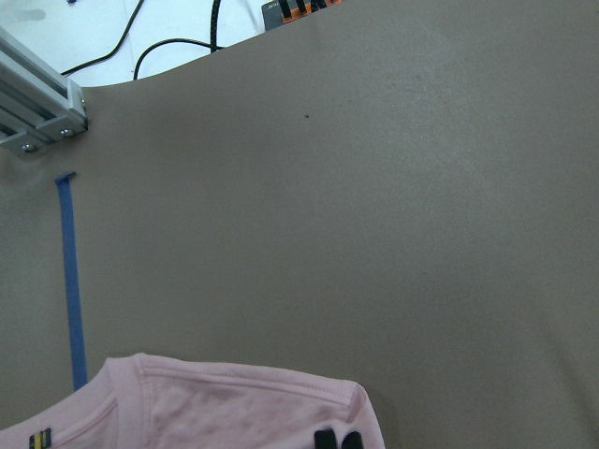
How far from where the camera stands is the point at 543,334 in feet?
0.739

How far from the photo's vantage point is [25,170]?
1.082ft

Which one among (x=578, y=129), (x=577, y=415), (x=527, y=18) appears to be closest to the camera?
(x=577, y=415)

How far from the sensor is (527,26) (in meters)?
0.274

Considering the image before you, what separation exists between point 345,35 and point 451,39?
71 millimetres

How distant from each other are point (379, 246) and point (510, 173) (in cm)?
8.7

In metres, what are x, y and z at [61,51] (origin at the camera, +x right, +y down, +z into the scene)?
(-0.280, -0.201, 0.505)

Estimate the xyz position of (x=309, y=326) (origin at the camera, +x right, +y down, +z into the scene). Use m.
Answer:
(0.005, 0.061, 0.253)

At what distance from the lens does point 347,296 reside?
9.95 inches

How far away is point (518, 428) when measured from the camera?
216 millimetres

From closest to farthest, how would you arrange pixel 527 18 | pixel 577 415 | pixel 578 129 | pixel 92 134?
pixel 577 415, pixel 578 129, pixel 527 18, pixel 92 134

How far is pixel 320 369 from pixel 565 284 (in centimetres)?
14.0

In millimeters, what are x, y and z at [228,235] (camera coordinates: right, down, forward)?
(-46, 8, 280)

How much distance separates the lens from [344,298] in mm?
253

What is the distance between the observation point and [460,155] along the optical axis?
10.27 inches

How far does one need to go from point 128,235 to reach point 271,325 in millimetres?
120

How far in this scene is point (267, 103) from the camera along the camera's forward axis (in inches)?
11.87

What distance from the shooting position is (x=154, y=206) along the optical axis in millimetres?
298

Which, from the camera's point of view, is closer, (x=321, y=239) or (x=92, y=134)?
(x=321, y=239)

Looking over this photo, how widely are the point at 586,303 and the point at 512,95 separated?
0.128m

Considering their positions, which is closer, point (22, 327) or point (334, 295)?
point (334, 295)

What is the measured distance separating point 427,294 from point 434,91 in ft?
0.424

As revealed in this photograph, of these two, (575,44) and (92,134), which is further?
(92,134)
